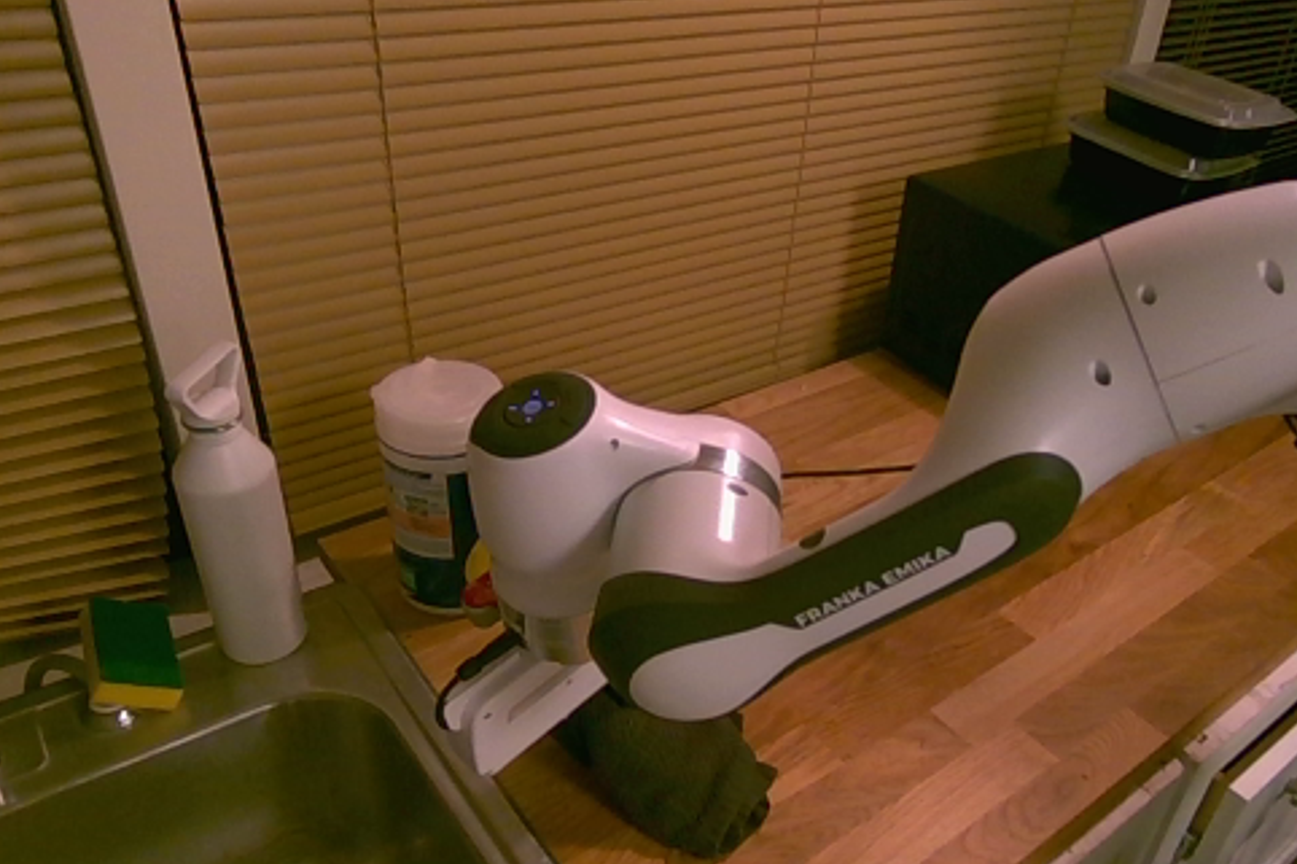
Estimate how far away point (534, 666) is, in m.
0.676
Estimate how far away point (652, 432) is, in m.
0.593
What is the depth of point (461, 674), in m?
0.650
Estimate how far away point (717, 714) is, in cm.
56.2
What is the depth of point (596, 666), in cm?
72.7
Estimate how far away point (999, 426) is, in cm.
49.9
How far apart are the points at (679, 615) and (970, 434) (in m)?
0.164
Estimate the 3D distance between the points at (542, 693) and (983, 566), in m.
0.323
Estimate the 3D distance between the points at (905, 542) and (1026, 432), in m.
0.076
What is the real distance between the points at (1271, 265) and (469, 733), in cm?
51.6
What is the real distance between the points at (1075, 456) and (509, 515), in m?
0.296
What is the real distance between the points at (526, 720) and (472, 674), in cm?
6.4
